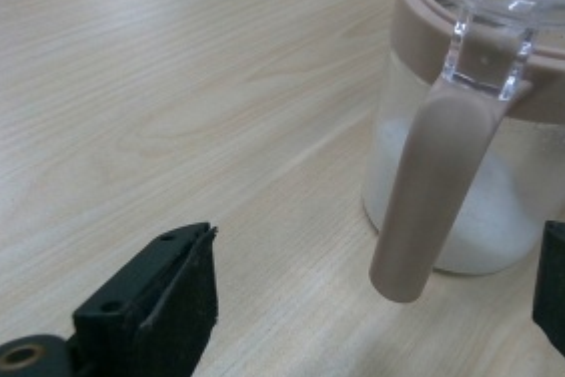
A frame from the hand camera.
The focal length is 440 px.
In this image, the depth of the jug is roughly 3.8 inches.
The breadth of the handle is about 0.7 inches.
Along the camera's viewing axis, the handle is 3.7 inches out.
